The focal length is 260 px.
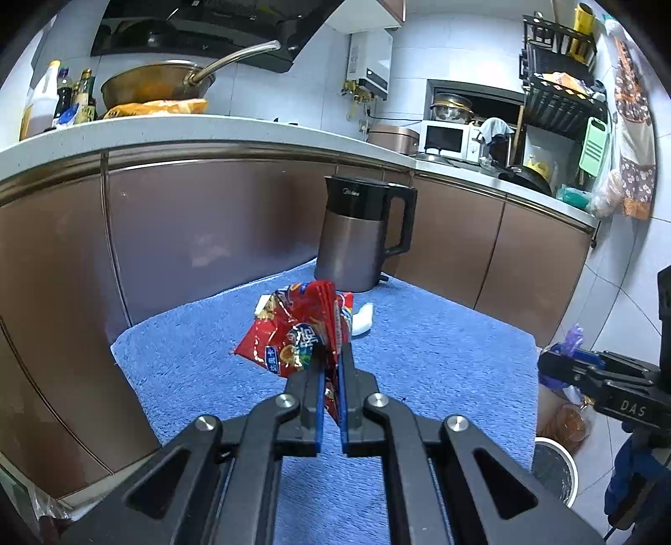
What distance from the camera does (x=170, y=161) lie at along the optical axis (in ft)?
1.059

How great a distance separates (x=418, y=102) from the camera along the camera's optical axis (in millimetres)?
1392

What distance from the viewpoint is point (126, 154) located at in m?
0.256

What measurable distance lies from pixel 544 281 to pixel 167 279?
131.4 centimetres

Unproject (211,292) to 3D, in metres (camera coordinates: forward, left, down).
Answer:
(0.484, 0.245, 0.022)

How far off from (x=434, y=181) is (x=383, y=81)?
913mm

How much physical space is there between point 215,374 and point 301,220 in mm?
432

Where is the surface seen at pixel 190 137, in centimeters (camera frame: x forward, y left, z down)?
(32.6, 23.0, -23.6)

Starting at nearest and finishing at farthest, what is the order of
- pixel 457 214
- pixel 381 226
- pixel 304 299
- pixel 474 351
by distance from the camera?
1. pixel 304 299
2. pixel 474 351
3. pixel 381 226
4. pixel 457 214

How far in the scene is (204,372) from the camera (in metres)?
0.303

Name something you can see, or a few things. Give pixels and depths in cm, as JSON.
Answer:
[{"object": "counter", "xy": [209, 130], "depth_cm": 34.6}, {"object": "red snack bag", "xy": [300, 331], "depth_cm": 12.1}, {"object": "white scraps", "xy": [361, 320], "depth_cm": 41.9}]

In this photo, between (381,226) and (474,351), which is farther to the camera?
(381,226)

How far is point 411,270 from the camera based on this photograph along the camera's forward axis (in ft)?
4.121

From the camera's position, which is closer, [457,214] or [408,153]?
[457,214]

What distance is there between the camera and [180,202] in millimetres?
367

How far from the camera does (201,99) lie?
378 mm

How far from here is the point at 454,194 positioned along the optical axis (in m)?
1.019

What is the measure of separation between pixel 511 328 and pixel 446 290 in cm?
71.6
